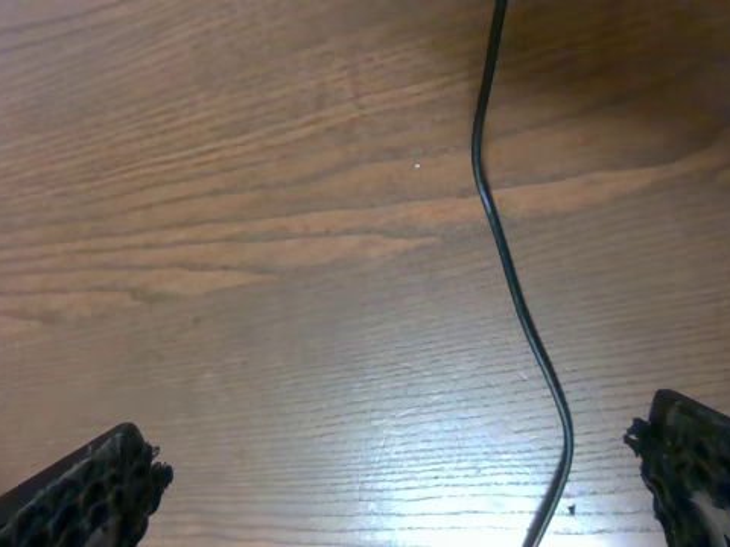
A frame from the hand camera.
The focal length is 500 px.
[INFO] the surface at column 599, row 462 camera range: 24.9 centimeters
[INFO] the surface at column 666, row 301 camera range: 23.7 centimeters
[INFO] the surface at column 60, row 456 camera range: 35.2 centimeters
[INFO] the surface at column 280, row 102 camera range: 29.3 centimeters
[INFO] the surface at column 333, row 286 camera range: 28.7 centimeters
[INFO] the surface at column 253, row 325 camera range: 30.4 centimeters
